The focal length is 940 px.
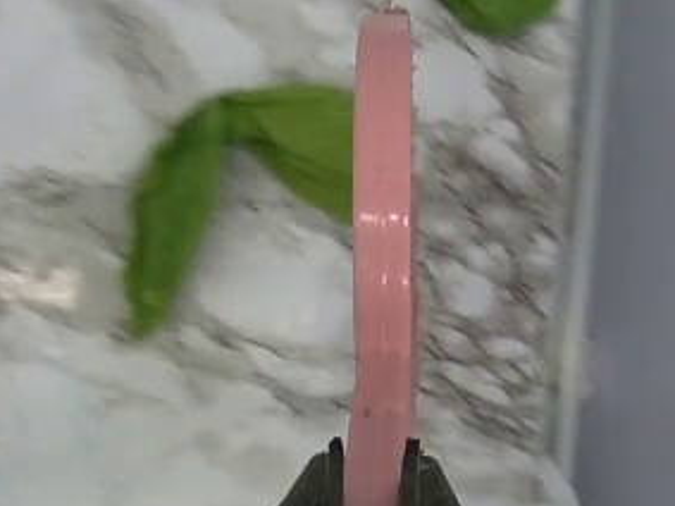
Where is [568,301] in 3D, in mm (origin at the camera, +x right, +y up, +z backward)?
(117, -25, -465)

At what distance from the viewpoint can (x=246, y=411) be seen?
39.5 centimetres

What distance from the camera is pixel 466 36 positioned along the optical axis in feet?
1.465

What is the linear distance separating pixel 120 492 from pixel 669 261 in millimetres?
272

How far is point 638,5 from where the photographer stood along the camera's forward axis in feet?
1.609

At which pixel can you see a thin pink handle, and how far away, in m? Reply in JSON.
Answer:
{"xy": [382, 294], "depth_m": 0.161}

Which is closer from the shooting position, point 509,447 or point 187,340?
point 187,340

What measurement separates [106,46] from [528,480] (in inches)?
10.60

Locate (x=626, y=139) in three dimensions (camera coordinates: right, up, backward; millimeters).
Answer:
(150, 59, -484)

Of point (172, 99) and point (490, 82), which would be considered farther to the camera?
point (490, 82)

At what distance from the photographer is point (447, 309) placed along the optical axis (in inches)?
16.98

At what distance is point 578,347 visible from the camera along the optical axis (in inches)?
18.50

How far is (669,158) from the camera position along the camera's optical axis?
17.86 inches

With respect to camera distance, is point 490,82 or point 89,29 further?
point 490,82

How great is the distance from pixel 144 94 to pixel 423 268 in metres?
0.141

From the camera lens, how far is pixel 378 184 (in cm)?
16.2

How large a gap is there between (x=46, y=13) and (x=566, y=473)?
1.035ft

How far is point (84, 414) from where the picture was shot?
1.223 feet
